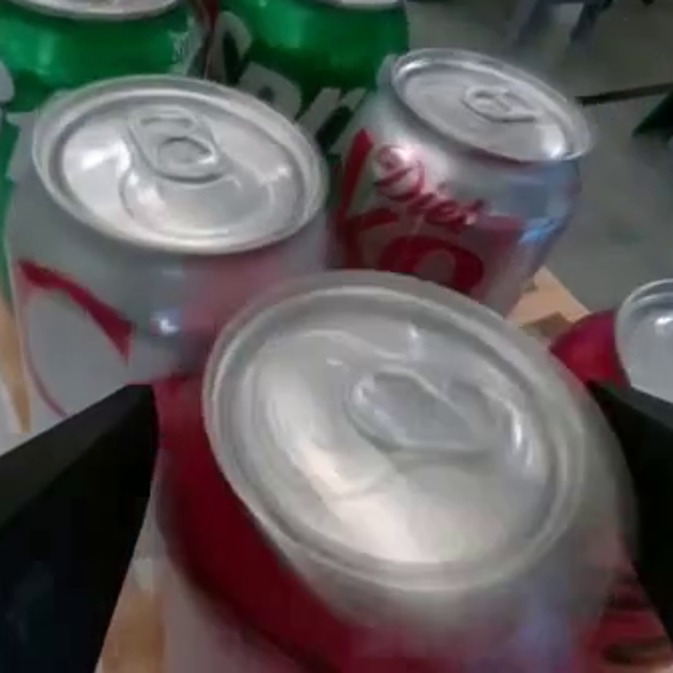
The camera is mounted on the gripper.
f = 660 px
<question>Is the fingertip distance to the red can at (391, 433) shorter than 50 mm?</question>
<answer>yes</answer>
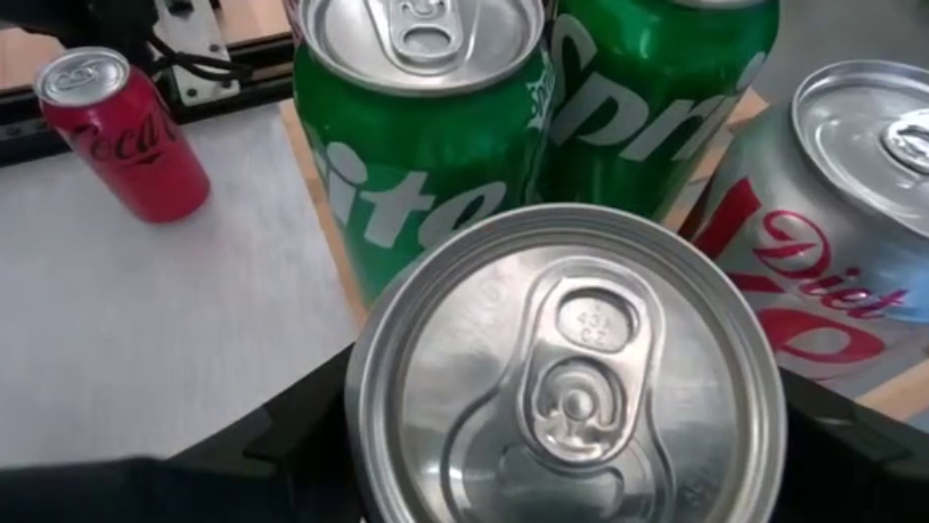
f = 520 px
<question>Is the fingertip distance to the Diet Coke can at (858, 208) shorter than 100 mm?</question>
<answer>yes</answer>
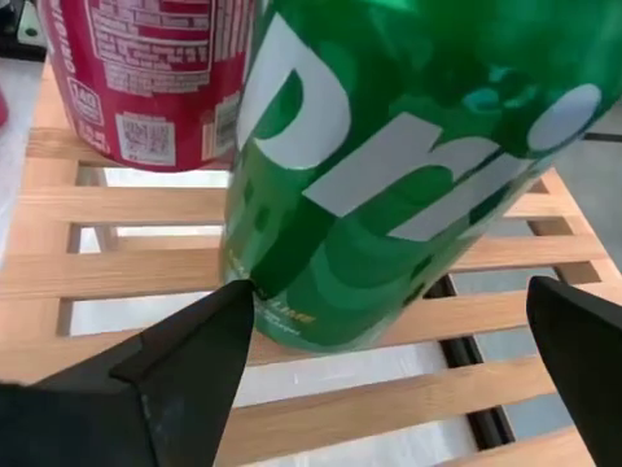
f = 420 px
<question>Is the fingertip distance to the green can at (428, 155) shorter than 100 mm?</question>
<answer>yes</answer>
